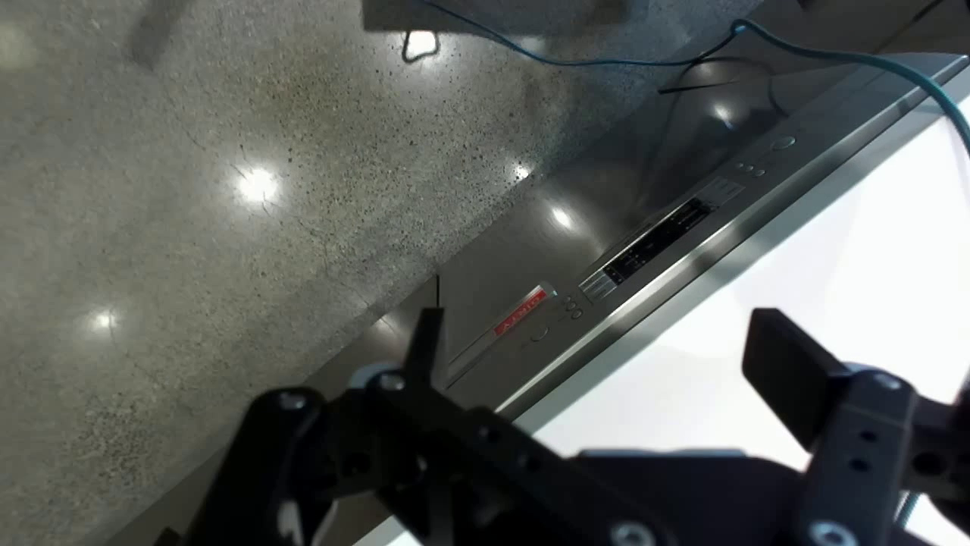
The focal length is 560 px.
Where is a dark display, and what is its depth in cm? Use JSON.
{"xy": [695, 209], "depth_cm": 54.5}
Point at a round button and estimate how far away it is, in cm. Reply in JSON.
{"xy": [786, 141], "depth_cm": 53.4}
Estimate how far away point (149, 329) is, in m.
1.313
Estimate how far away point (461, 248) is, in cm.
130.6
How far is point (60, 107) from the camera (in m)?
1.159
